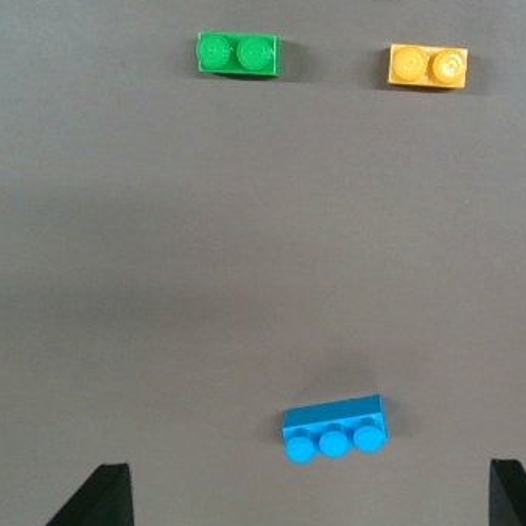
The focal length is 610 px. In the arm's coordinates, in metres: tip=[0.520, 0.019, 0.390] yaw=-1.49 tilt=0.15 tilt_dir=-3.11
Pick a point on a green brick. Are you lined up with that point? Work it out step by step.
Green brick: at (224, 52)
Where the gripper would land: (343, 210)
Offset right in the picture ≈ -0.088 m
Offset up in the picture ≈ 0.136 m
Picture right, in the arm's axes = (cos(yaw), sin(yaw)) = (cos(-1.49), sin(-1.49)) = (0.081, -0.997)
Picture up, in the arm's axes = (-sin(yaw), cos(yaw)) = (0.997, 0.081)
Move = offset right · picture right + offset up · picture up = -0.088 · (0.081, -0.997) + 0.136 · (0.997, 0.081) = (0.128, 0.099) m
New position = tip + move = (0.520, 0.019) + (0.128, 0.099) = (0.648, 0.118) m
Length of the move = √(0.128² + 0.099²) = 0.162 m
Lined up (within 0.02 m)? 0.162 ≥ 0.02, so no
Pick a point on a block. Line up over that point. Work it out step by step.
Block: at (332, 428)
Where the gripper would land: (343, 210)
Offset right in the picture ≈ -0.014 m
Offset up in the picture ≈ -0.198 m
Picture right, in the arm's axes = (cos(yaw), sin(yaw)) = (cos(-1.49), sin(-1.49)) = (0.081, -0.997)
Picture up, in the arm's axes = (-sin(yaw), cos(yaw)) = (0.997, 0.081)
Move = offset right · picture right + offset up · picture up = -0.014 · (0.081, -0.997) + (-0.198) · (0.997, 0.081) = (-0.199, -0.002) m
New position = tip + move = (0.520, 0.019) + (-0.199, -0.002) = (0.321, 0.017) m
Length of the move = √((-0.199)² + (-0.002)²) = 0.199 m
Lined up to begin with (within 0.02 m)? 0.199 ≥ 0.02, so no
